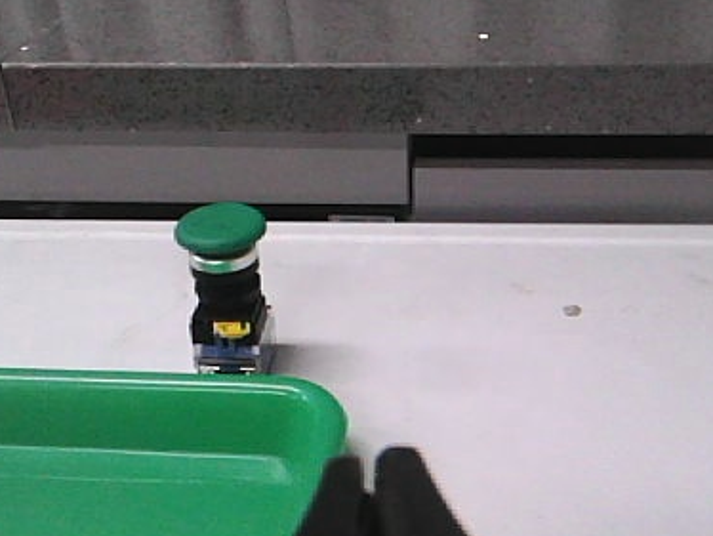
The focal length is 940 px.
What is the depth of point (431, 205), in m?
0.556
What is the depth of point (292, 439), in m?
0.374
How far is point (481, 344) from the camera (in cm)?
44.3
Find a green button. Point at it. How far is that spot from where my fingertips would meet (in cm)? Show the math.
Where the fingertips would meet: pixel (387, 525), depth ~ 11.7 cm
Green button: pixel (214, 231), depth ~ 38.7 cm
Ahead = object depth - fingertip depth = 38.7 - 11.7 = 27.0 cm
Right of the fingertips ~ -6.4 cm
Down from the fingertips ~ -4.7 cm
Distance = sqrt(ahead**2 + right**2 + down**2) = sqrt(27.0**2 + (-6.4)**2 + (-4.7)**2) = 28.1 cm
